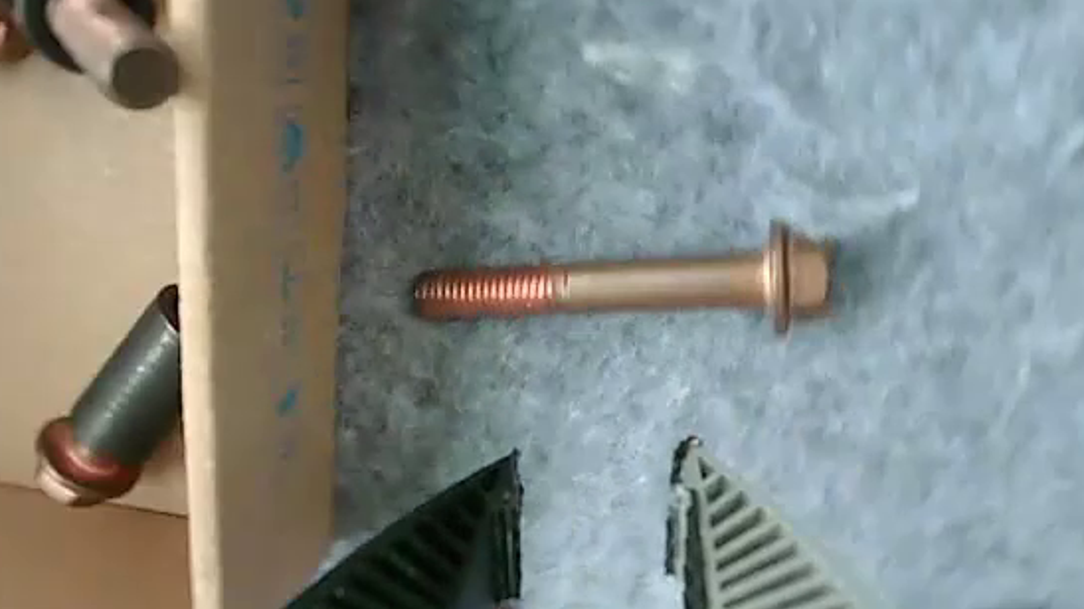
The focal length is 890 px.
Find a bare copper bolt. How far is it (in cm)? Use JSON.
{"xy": [780, 281], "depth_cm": 14.8}
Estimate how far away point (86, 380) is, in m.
0.189
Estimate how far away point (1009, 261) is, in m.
0.156
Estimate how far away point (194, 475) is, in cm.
13.3
